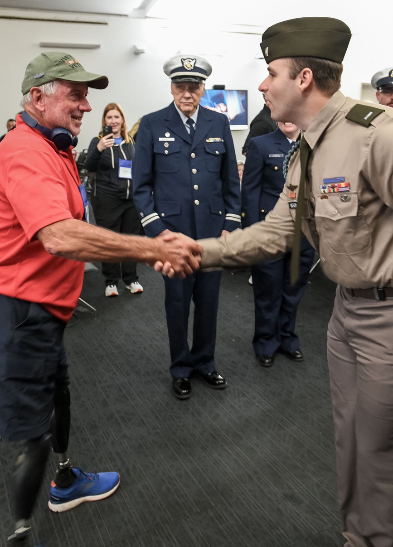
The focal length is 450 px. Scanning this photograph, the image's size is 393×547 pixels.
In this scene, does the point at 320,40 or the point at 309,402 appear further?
the point at 309,402

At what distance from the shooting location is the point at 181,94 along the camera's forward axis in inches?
100

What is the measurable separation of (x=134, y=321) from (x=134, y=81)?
6.56 metres

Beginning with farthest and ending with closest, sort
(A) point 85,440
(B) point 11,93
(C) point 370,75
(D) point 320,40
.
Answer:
1. (C) point 370,75
2. (B) point 11,93
3. (A) point 85,440
4. (D) point 320,40

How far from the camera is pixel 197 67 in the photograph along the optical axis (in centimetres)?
249

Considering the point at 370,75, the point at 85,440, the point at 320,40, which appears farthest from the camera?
the point at 370,75

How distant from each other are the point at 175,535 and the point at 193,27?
9381mm

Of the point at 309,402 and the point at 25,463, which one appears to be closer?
the point at 25,463

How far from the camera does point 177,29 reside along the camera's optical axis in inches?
352

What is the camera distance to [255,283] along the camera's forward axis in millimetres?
2994

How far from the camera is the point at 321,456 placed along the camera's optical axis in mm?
2145

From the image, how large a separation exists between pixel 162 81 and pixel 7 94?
9.75 ft

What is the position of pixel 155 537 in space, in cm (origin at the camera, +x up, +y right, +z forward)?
(-99, -15, 173)

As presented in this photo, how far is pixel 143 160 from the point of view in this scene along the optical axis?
8.37ft

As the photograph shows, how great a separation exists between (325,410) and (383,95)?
8.88 ft

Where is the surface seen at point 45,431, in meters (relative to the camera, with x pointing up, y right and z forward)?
(-0.50, -0.48, 1.44)

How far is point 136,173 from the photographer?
8.44 ft

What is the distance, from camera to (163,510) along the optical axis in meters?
1.86

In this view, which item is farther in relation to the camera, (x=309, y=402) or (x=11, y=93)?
(x=11, y=93)

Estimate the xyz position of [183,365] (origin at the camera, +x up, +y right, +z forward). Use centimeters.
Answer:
(-55, -8, 273)

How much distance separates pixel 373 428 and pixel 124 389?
1.77 m

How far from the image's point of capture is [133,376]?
291 centimetres

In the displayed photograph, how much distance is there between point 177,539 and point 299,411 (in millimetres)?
1031
